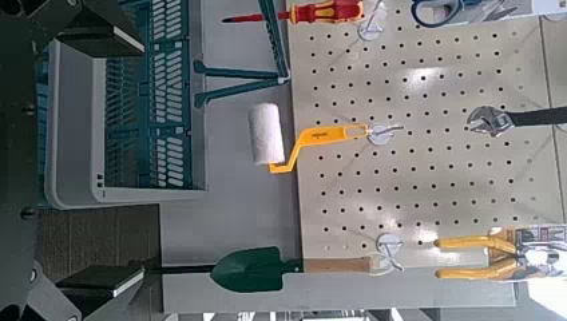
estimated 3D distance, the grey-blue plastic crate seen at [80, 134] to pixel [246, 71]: 23.9 cm
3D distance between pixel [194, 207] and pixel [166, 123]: 20.9 cm
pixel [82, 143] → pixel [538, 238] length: 49.1 cm
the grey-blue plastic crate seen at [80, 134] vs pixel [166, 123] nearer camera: the grey-blue plastic crate seen at [80, 134]
